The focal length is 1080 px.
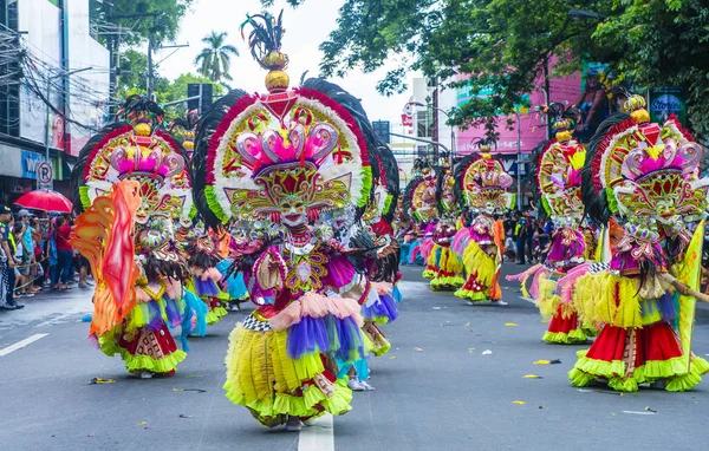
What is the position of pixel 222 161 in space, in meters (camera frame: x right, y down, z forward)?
(-0.89, -0.43, 7.28)

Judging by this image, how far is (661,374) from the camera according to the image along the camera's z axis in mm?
8859

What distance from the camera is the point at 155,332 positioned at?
10.2 metres

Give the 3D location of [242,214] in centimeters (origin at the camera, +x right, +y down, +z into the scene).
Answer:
(-75, -8, 727)

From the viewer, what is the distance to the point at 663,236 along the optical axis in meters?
8.99

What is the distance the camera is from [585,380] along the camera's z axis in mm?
9242

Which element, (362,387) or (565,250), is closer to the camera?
(362,387)

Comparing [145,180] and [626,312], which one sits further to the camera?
[145,180]

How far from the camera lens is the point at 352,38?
1182 inches

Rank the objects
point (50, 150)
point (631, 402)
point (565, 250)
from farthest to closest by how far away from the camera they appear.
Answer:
point (50, 150) → point (565, 250) → point (631, 402)

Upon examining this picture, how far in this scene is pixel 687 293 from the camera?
28.9ft

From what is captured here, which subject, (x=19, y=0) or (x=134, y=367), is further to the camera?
(x=19, y=0)

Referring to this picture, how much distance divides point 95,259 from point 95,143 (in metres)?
1.73

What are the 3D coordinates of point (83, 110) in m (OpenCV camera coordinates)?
(-11.38, -4.83, 45.41)

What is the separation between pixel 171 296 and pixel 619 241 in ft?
14.0

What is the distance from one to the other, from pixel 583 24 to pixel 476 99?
4.09 m

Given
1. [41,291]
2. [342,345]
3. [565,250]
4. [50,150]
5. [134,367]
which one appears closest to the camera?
[342,345]

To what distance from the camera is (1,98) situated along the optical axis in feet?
116

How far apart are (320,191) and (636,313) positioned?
3.17 metres

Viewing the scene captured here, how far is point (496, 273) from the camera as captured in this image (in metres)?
18.2

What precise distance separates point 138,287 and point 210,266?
557cm

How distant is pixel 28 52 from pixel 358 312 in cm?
2401

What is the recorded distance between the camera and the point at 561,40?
2556 centimetres
